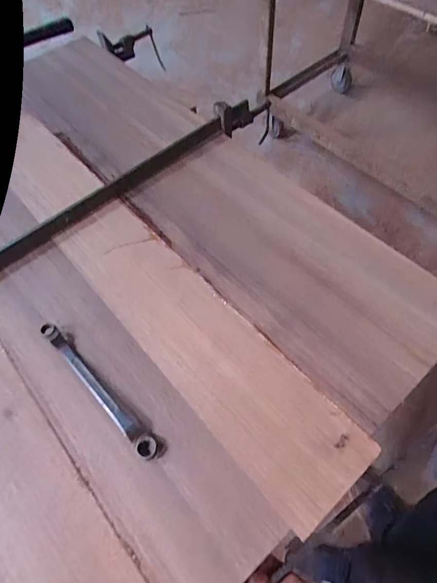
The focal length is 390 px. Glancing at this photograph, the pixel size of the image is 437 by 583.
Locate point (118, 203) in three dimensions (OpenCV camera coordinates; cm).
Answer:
(-14.3, -12.5, 55.5)

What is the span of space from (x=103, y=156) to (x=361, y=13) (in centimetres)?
135.9

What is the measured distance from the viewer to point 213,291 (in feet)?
1.57

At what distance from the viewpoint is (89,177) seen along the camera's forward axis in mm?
586

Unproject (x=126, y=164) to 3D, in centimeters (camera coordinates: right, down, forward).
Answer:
(-13.9, -19.2, 58.7)

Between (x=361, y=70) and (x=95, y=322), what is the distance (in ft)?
5.91

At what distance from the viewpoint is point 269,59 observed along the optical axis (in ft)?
4.60

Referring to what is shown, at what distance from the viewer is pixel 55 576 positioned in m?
0.34

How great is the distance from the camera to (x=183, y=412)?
1.337 feet

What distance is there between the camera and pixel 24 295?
488mm

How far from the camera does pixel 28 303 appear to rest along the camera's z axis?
483mm

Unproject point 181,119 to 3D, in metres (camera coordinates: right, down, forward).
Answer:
(-0.060, -0.283, 0.639)

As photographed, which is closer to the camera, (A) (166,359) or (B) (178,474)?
(B) (178,474)

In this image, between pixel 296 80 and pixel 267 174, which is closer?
pixel 267 174

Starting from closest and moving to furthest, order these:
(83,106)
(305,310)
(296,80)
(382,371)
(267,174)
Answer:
(382,371), (305,310), (267,174), (83,106), (296,80)

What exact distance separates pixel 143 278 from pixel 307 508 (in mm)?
310

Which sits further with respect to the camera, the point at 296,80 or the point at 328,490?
the point at 296,80

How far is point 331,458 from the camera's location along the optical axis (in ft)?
1.23

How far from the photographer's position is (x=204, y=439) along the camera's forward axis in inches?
15.45

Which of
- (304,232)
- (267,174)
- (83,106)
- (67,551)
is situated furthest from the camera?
(83,106)

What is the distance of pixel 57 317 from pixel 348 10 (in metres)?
1.56

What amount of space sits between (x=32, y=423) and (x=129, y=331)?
139mm

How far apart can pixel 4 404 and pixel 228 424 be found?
9.56 inches
